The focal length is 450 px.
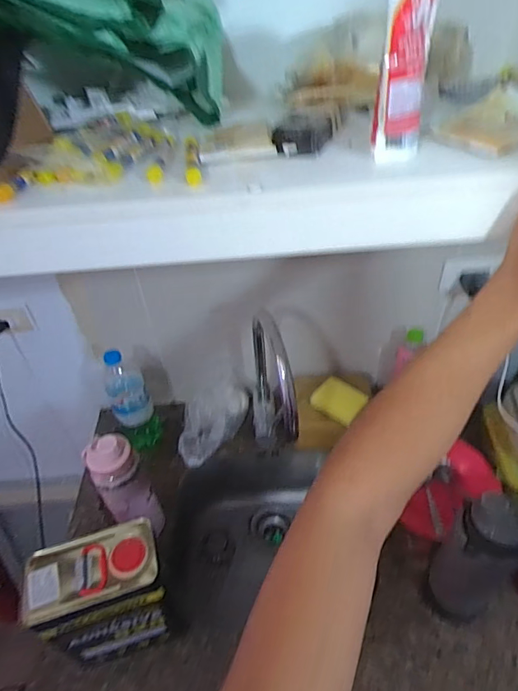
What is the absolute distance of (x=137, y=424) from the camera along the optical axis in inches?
34.64

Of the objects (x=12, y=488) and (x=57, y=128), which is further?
(x=12, y=488)

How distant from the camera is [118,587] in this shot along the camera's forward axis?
1.799ft

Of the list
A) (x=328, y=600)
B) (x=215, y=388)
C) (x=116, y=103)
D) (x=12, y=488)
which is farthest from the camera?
(x=12, y=488)

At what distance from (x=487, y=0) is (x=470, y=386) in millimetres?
502

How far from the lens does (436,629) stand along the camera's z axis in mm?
688

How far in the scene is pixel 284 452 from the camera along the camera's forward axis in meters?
1.013

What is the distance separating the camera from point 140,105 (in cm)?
52.4

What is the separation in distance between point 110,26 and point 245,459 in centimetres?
78.3

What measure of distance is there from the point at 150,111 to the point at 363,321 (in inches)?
23.08

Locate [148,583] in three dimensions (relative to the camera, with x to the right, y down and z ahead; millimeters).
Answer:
(-139, 299, 562)

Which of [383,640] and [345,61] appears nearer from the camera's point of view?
[345,61]

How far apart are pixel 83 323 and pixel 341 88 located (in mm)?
594

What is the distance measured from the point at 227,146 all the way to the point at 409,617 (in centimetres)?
74.8

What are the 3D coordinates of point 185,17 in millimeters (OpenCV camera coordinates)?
(-76, -341, 465)

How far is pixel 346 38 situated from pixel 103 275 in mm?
514

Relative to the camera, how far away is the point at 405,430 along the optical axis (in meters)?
0.385

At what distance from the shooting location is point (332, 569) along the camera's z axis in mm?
326

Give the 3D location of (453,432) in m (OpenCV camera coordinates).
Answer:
(0.173, 0.077, 0.397)

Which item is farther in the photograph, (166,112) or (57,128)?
(166,112)

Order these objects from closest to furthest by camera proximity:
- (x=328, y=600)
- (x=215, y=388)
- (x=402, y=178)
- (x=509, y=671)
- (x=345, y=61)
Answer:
(x=328, y=600) → (x=402, y=178) → (x=345, y=61) → (x=509, y=671) → (x=215, y=388)

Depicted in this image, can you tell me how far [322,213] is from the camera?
0.420 m

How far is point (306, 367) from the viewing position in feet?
3.039
